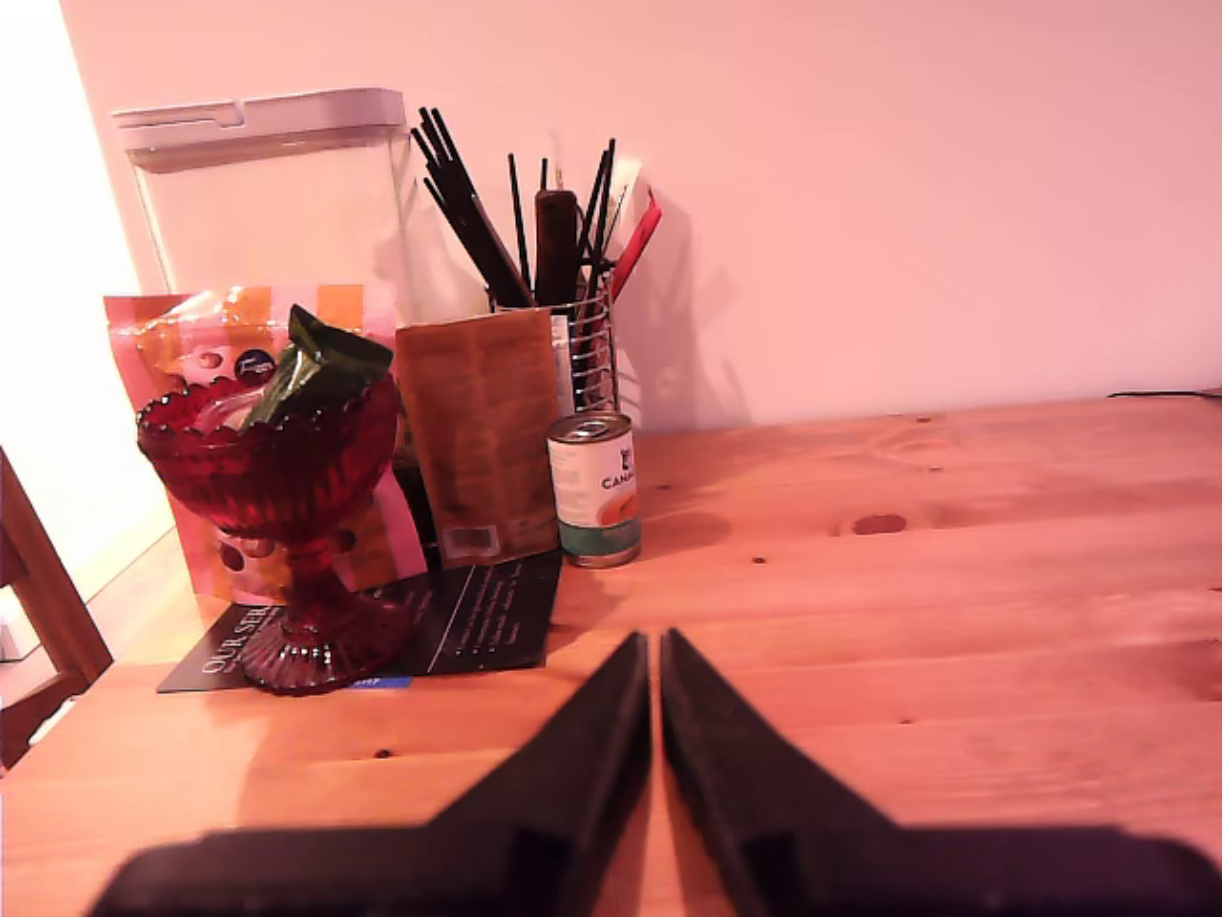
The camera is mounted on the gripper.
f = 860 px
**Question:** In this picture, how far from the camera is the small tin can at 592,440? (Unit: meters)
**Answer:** roughly 0.519 meters

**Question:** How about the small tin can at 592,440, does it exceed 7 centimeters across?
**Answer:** no

